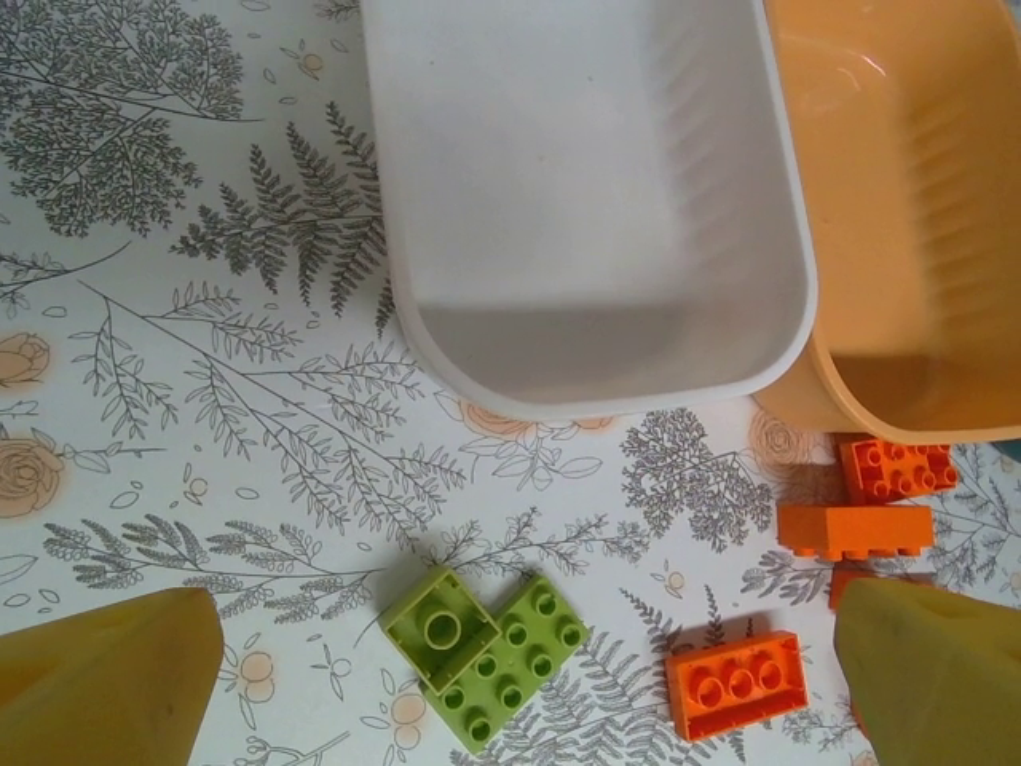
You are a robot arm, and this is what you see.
<question>Tell me: the white container at (597, 230) or the lime green brick at (544, 631), which is nearer the camera?
[A] the white container [B] the lime green brick</question>
<answer>[B] the lime green brick</answer>
<question>If I drew a straight line from the lime green brick at (544, 631) to the orange brick at (745, 682), how long would it be?
[A] 0.190m [B] 0.367m [C] 0.098m [D] 0.710m</question>
<answer>[C] 0.098m</answer>
<question>Does the orange brick at (745, 682) fit in 0.05m of space side to side?
[A] No [B] Yes</question>
<answer>[B] Yes</answer>
<question>Which is farther from the spot the photo was taken from, the orange brick at (745, 682) or the orange tub at (902, 88)?
[A] the orange brick [B] the orange tub</question>
<answer>[B] the orange tub</answer>
